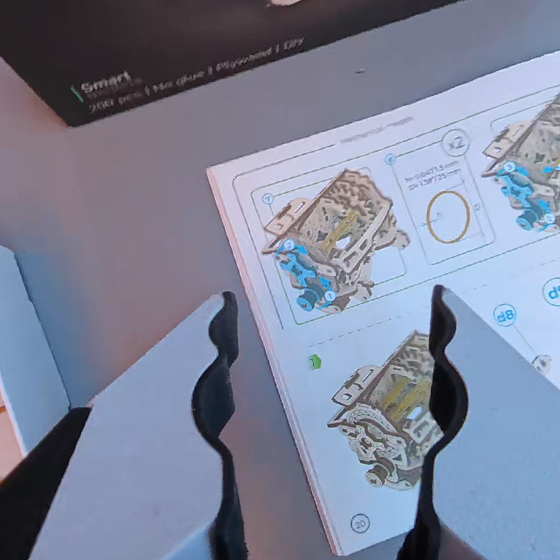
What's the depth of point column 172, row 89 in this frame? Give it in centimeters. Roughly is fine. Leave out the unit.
19
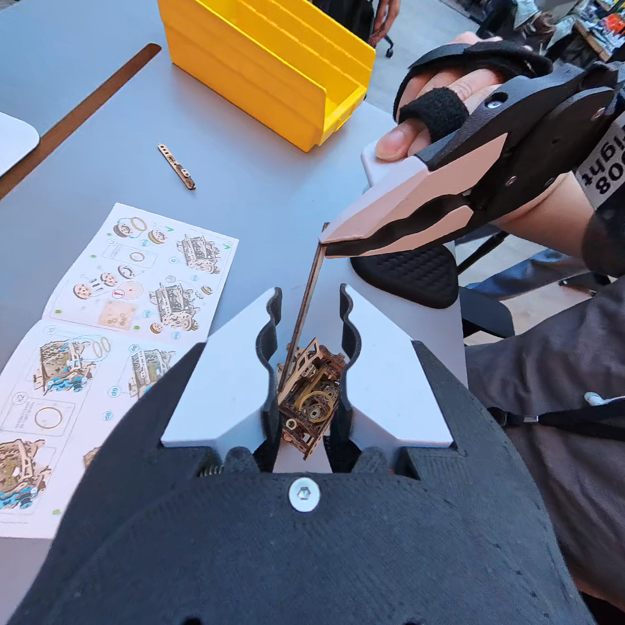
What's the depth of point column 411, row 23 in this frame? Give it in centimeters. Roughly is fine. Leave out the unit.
313
